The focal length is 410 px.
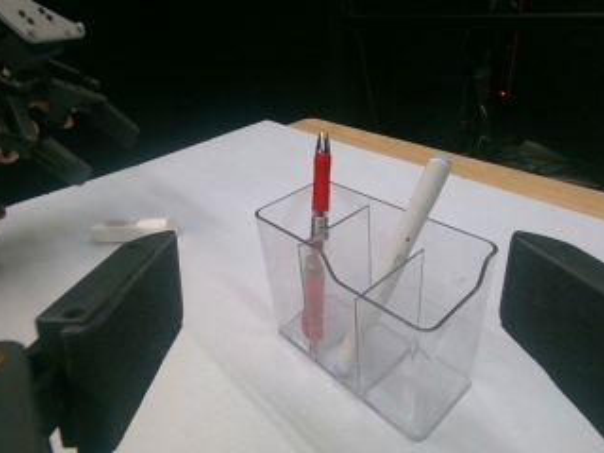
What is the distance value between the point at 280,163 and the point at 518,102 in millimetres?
1897

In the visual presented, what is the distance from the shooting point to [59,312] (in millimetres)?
64

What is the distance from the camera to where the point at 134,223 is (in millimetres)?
423

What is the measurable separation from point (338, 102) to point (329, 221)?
58.50 inches

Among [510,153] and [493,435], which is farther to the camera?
[510,153]

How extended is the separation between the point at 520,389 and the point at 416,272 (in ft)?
0.314

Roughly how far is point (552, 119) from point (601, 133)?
0.907 feet

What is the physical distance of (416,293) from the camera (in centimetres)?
24.8

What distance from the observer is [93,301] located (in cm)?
6.7

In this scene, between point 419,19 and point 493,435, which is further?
point 419,19

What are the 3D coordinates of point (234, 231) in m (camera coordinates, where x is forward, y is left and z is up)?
(0.435, 0.071, -0.005)

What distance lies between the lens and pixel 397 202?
0.456 meters

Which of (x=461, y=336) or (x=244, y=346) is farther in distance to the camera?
(x=244, y=346)

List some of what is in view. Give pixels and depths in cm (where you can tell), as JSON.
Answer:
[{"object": "upright red pen", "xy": [319, 189], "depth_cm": 27.1}, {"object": "clear divided holder", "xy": [389, 319]}, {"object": "leaning white pen", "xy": [418, 214], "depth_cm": 22.8}]

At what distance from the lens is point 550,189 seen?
1.587ft

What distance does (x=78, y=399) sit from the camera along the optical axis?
0.209 feet

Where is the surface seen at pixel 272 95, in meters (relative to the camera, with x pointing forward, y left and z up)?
(1.417, 0.102, 0.454)

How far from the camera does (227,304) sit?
0.336 m
